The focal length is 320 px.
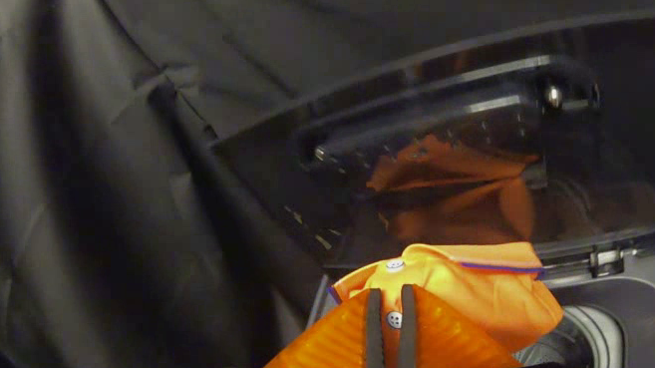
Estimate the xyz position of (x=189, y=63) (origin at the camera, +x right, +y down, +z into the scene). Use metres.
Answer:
(-0.324, -0.293, 0.627)

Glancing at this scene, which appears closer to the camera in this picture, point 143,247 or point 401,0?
point 401,0

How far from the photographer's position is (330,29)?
1.651ft

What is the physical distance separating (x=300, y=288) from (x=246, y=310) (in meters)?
0.206

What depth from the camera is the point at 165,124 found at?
65.2cm

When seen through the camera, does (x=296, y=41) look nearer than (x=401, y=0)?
No

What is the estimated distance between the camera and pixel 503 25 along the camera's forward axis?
377 mm

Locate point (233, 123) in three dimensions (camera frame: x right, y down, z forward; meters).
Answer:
(-0.222, -0.154, 0.714)

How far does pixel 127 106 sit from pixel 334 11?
49.3 cm

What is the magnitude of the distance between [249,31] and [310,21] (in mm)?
142

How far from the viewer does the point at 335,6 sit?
46.3 cm

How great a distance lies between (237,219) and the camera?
0.806 m

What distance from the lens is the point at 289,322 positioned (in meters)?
0.875

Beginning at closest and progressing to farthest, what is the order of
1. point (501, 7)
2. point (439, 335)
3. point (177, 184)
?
point (439, 335) → point (501, 7) → point (177, 184)

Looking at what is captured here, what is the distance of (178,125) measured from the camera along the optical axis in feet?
2.238

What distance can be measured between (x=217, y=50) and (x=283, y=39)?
0.550ft

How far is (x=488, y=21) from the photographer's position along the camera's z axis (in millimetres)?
384

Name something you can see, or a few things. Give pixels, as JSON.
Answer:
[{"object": "dark glass lid", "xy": [641, 88]}, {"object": "orange garment", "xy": [488, 292]}]
